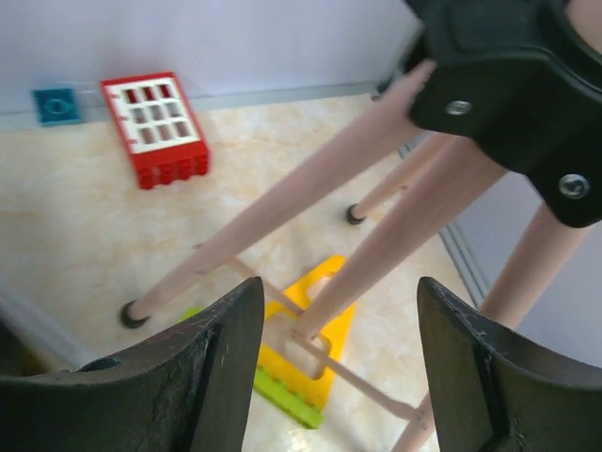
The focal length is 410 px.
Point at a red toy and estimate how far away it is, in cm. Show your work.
Position in the image: (155, 127)
Endpoints: (137, 76), (179, 179)
Size in pixels = sqrt((179 - 137)^2 + (179 - 76)^2) = 111 px
Actual size ≈ 10.1 cm
Distance from the camera = focal length * actual size / size in pixels = 410 * 10.1 / 111 = 37.3 cm
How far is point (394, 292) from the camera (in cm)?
40.3
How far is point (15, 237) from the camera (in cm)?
30.8
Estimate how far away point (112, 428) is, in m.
0.053
